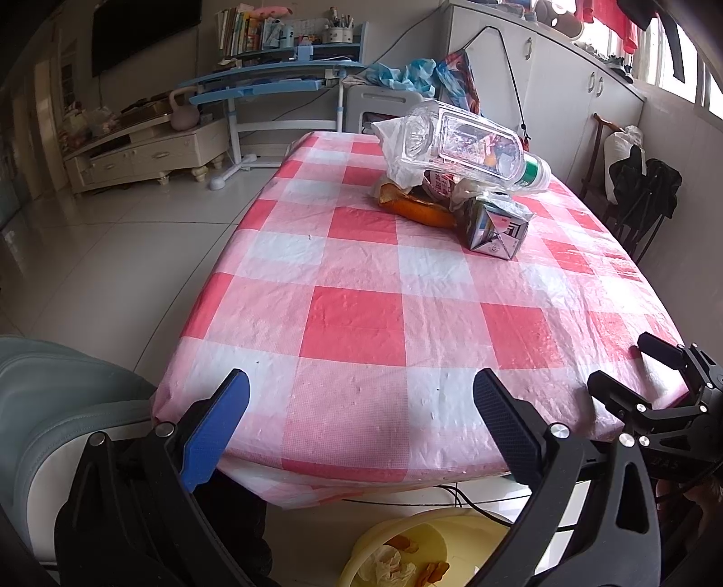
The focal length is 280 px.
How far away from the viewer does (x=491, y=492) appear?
0.42 m

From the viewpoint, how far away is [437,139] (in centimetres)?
17.4

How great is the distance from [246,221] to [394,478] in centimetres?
22.1

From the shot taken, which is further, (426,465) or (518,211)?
(518,211)

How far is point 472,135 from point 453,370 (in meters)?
0.17

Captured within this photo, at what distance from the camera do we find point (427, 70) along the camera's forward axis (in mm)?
876

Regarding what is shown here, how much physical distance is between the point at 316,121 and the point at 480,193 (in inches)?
50.08

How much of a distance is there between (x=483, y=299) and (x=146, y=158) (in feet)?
5.85

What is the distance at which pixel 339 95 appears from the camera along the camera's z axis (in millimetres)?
1042

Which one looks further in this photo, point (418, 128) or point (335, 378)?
point (418, 128)

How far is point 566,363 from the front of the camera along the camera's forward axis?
0.482 ft

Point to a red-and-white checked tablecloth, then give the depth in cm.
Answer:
[357, 294], 17.9 cm

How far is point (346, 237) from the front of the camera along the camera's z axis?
22.1 cm

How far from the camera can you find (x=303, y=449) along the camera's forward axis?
0.11 meters

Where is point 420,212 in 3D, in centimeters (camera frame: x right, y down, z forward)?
(5.5, -7.3, 24.1)

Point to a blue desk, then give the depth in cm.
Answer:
(271,84), 76.3 cm

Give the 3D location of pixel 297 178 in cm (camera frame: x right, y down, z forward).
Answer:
(-7.2, -13.2, 29.5)

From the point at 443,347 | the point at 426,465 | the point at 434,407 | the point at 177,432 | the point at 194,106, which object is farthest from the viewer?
the point at 194,106

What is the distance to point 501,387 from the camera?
88 mm

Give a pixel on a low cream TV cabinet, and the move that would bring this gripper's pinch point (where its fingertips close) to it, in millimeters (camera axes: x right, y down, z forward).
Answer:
[149,149], offset (-1177, -841, 940)

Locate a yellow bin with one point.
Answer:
(420, 542)
